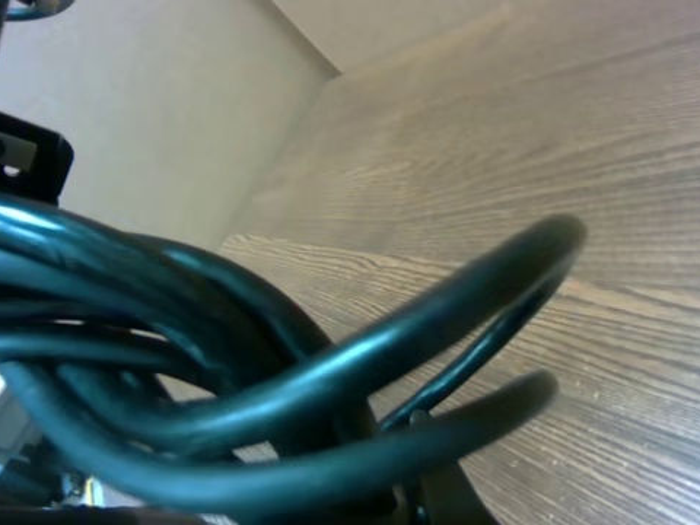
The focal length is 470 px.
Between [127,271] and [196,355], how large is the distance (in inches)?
0.67

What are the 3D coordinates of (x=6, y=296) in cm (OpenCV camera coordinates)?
(-5.6, 0.6, 8.2)

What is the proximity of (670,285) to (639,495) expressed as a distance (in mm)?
112

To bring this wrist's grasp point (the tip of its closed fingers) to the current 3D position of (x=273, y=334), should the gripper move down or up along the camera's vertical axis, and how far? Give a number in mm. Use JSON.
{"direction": "up", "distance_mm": 22}

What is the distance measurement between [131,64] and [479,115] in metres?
0.622

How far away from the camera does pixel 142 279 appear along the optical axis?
7.7 centimetres

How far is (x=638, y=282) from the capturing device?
0.860 feet

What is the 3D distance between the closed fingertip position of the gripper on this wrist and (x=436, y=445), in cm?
2.9

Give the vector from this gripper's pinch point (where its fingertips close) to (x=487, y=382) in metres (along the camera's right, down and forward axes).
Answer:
(0.084, 0.045, 0.211)

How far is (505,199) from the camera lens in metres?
0.386

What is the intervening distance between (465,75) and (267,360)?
21.81 inches

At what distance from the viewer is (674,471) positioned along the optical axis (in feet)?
0.668

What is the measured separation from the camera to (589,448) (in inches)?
9.31

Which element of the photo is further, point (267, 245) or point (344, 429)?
point (267, 245)

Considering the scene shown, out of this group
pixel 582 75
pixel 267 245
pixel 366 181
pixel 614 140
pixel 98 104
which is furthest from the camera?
pixel 98 104

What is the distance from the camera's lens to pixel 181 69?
0.854 metres

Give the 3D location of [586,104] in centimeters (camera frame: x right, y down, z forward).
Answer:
(19.6, -13.1, 37.3)

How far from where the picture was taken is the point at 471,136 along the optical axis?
474 millimetres

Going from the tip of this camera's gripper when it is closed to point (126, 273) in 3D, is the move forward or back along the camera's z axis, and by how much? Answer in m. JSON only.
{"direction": "back", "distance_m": 0.018}

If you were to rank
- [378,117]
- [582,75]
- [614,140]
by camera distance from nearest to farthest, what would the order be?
[614,140] < [582,75] < [378,117]

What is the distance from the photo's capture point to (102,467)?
7.6cm

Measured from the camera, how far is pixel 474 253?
1.251ft

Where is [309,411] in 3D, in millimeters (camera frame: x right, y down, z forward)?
(-5, 21, 67)

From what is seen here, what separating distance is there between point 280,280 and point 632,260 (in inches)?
17.48

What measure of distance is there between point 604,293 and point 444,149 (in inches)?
10.79

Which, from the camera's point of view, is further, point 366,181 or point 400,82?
point 400,82

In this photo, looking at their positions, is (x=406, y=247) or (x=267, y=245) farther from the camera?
(x=267, y=245)
